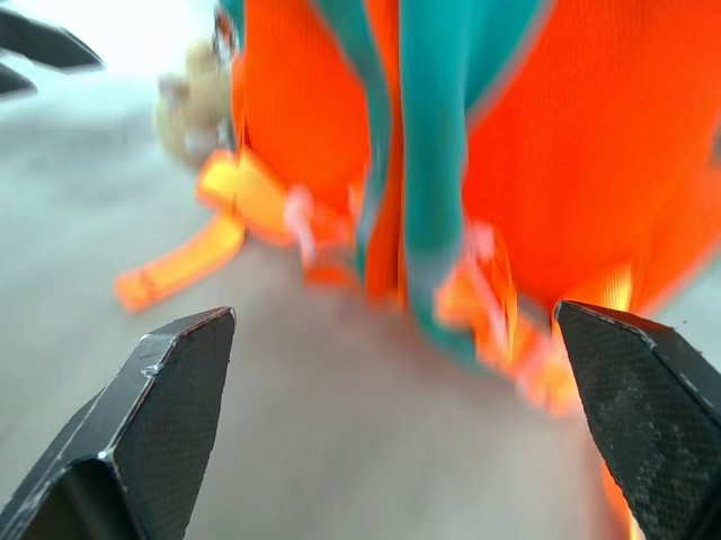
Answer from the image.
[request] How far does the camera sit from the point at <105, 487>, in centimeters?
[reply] Maybe 5.8 cm.
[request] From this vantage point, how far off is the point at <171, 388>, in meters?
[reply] It's 0.071 m away.
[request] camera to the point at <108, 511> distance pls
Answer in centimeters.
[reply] I'd say 5.9 cm.
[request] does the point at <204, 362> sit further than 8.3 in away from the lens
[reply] Nope
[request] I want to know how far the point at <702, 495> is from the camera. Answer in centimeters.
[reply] 6.1 cm, roughly.
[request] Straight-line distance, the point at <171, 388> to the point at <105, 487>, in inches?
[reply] approx 0.7 in
